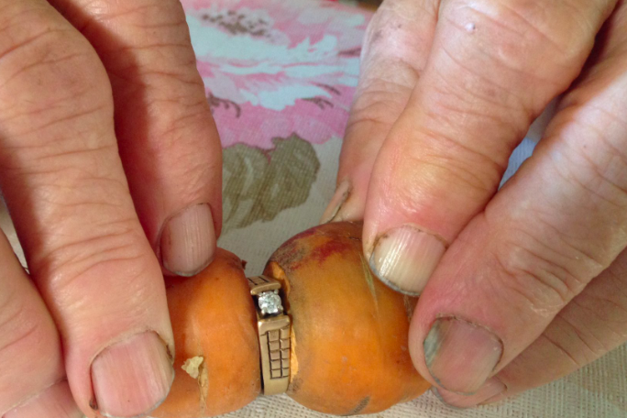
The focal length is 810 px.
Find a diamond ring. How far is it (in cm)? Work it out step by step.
Pixel: (271, 334)
Edges: (264, 276), (279, 393)
Span in pixels = √((279 − 264)² + (393 − 276)²) = 118 px
Physical span ≈ 2.0 cm
Distance from the camera = focal length × physical span / span in pixels = 810 × 2.0 / 118 = 13.7 cm
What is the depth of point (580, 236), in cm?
11.9
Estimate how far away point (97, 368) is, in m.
0.12
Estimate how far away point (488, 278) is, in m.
0.12
